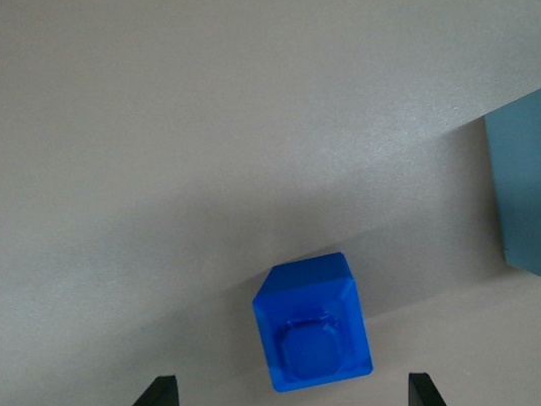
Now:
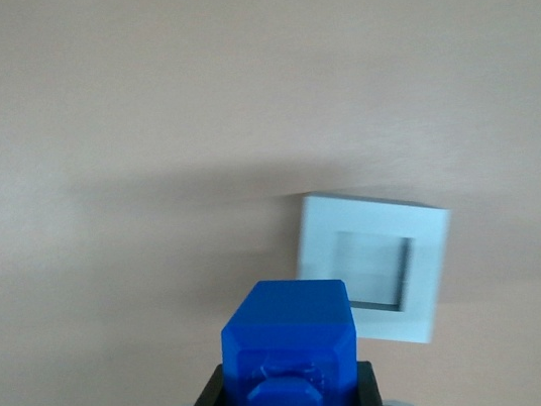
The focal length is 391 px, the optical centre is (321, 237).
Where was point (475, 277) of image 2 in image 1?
out of view
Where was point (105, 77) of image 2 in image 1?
[164, 54]
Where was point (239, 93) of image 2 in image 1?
[349, 18]
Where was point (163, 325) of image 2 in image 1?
hidden
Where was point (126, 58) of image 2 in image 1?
[185, 19]
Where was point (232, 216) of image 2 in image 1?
[383, 189]
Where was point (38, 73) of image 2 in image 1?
[77, 77]
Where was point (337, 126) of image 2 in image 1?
[493, 22]
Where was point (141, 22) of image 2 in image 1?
out of view
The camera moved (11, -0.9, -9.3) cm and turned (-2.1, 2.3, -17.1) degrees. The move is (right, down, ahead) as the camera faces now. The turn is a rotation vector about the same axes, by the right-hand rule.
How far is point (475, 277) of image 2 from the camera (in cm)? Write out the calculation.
Same point in image 1: out of view, so can't triangulate
Depth: about 33.2 cm
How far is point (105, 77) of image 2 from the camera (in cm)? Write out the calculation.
Same point in image 1: (164, 54)
Lens distortion: small
Without the rotation = (164, 54) rotated by (2.1, -2.3, 17.1) degrees = (208, -9)
Parallax in x = 208 - 105 = 103 px
Pixels from centre = 208 - 321 = -113 px
Depth = (focal length * move right - pixels from centre * move ahead) / parallax = (391 * 11 - (-113) * (-9.3)) / 103 = (4301 - 1050.9) / 103 = 3250.1 / 103 = 31.6 cm
